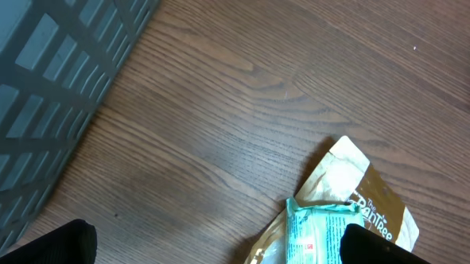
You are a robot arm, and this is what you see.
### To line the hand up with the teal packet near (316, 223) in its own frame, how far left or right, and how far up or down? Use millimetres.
Move the gripper 98mm to the right and 107mm down.

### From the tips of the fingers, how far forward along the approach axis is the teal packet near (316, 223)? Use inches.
4.7in along the approach axis.

